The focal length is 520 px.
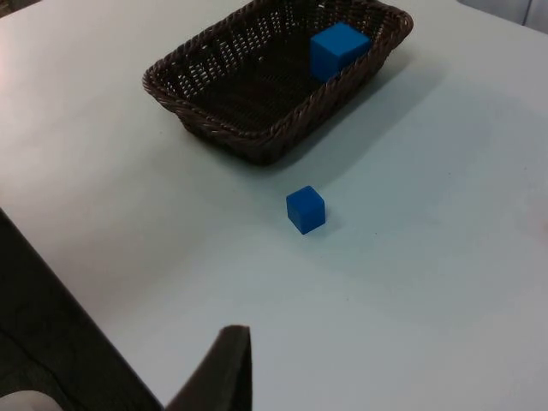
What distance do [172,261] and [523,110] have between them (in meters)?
0.43

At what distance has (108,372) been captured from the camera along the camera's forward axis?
1230 millimetres

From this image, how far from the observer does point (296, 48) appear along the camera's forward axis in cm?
69.7

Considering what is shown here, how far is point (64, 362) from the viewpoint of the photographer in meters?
1.25

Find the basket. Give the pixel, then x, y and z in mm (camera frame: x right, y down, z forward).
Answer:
(256, 140), at (-16, -77, 502)

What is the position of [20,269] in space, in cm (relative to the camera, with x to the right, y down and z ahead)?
(-69.1, 13.4, 143.9)

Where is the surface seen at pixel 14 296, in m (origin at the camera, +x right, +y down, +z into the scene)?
(-0.680, 0.201, 1.385)

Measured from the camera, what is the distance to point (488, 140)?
57.1 centimetres

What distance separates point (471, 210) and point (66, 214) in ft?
1.33

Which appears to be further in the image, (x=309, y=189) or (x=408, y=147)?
(x=408, y=147)

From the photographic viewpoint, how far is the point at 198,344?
0.43 metres

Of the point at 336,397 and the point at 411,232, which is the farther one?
the point at 411,232

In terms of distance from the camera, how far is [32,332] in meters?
1.31

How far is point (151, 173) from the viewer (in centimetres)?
57.3

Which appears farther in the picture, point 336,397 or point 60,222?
point 60,222

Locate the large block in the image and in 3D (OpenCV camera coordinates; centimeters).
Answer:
(338,49), at (7.4, -19.3, 59.0)

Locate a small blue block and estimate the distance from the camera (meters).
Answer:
(306, 210), 0.484 meters

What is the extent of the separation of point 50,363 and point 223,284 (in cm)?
96.6

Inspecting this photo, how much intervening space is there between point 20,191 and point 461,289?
0.46 metres

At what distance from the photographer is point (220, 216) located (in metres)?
0.53
